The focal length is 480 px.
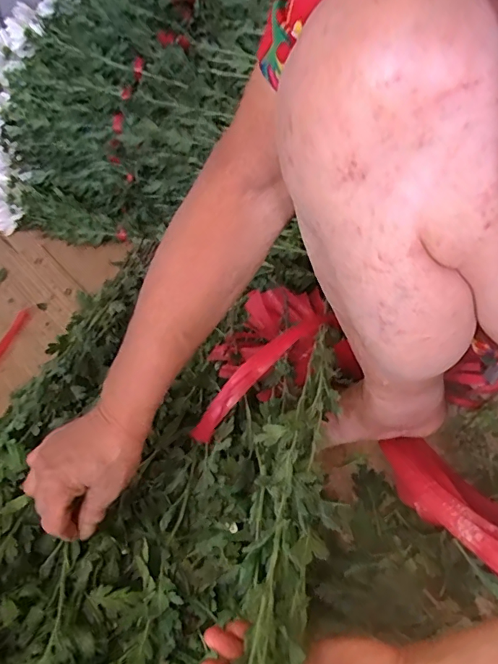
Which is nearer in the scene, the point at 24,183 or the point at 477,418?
the point at 477,418

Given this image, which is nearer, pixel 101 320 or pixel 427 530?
pixel 427 530

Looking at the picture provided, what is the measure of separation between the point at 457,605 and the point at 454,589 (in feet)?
0.046

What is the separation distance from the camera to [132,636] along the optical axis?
405 mm

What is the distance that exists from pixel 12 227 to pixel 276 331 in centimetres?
61.8

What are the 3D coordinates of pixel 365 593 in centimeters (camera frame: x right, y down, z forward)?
(11.4, 25.7, 44.6)

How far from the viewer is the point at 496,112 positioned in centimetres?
20.7

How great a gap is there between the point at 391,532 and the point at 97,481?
30.9 centimetres

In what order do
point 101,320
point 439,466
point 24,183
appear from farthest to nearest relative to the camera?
point 24,183 → point 101,320 → point 439,466

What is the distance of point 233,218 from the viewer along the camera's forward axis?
0.390m

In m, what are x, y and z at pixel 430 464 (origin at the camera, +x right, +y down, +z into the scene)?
(0.209, 0.154, 0.537)

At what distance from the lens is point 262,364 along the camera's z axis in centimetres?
53.4

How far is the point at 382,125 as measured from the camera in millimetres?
212

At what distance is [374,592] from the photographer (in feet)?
1.469

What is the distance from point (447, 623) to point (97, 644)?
1.059 ft

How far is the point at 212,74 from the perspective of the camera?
844 millimetres

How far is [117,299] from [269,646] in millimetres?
500

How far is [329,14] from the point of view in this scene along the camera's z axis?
22.0 cm

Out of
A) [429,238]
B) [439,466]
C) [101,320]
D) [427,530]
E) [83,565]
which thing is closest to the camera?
[429,238]

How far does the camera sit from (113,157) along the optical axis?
2.993ft

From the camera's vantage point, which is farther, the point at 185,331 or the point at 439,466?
the point at 439,466

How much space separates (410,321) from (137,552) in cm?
34.3

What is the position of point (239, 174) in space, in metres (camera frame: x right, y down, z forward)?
(-0.007, -0.117, 0.374)
